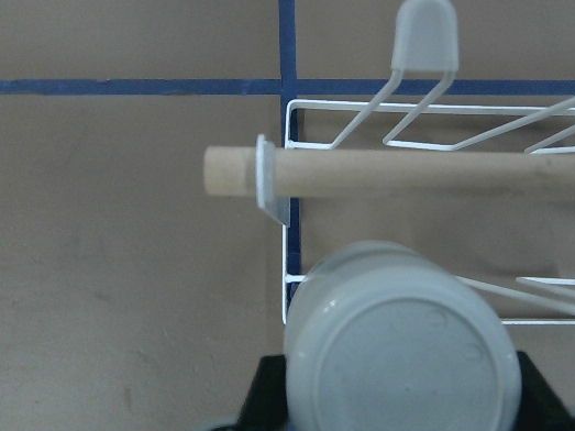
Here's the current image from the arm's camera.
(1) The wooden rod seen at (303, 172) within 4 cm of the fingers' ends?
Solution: No
